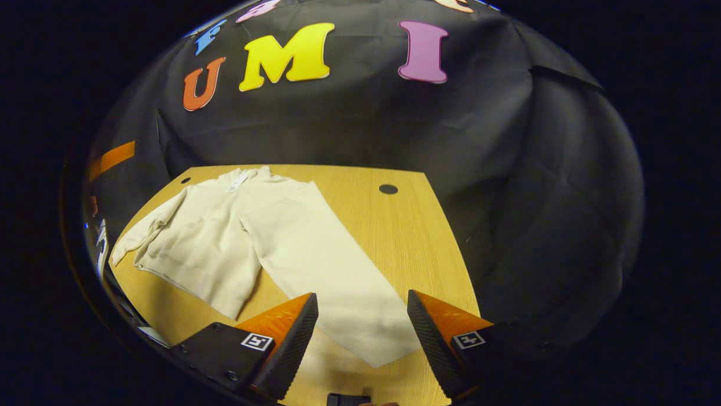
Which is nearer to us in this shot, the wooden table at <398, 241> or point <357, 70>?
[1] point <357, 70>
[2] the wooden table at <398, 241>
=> [2]
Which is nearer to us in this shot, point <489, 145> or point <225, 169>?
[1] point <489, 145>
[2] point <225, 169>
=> [1]
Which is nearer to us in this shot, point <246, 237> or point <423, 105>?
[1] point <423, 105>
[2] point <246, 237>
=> [2]
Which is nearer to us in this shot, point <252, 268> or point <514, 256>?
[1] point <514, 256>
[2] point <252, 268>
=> [2]
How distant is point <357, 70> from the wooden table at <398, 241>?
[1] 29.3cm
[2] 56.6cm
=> [2]
